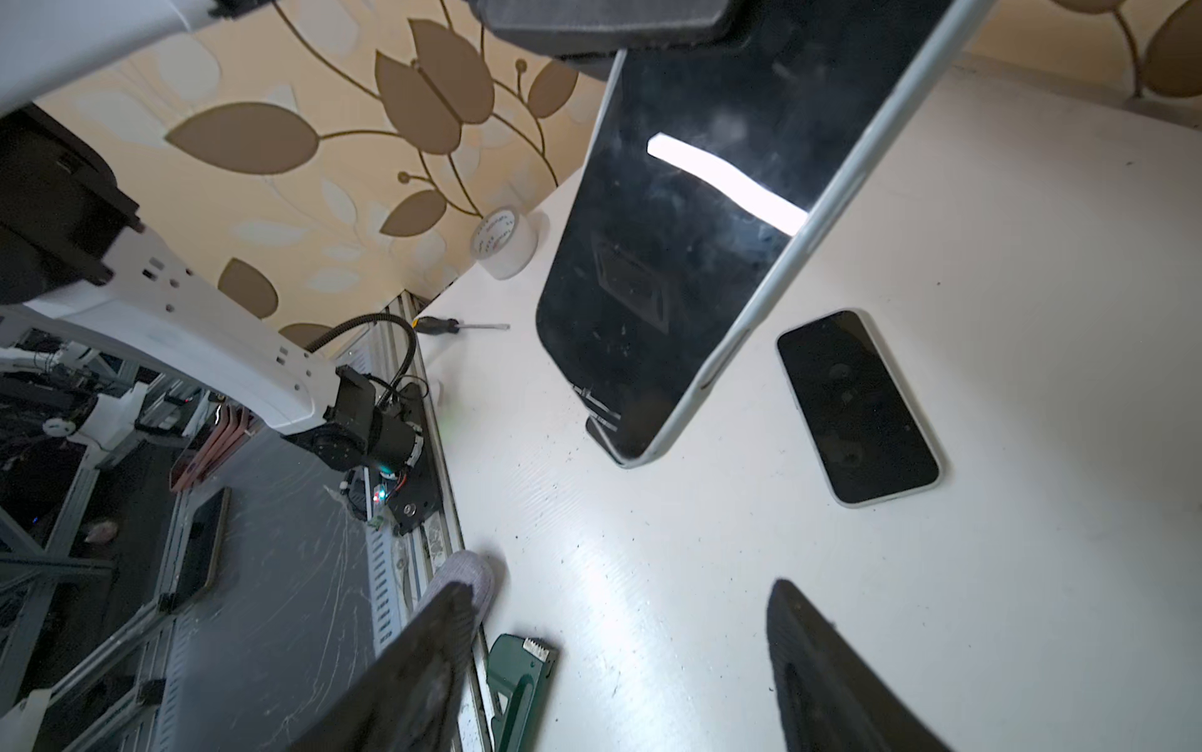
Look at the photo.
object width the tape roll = 89 millimeters
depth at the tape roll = 609 millimeters
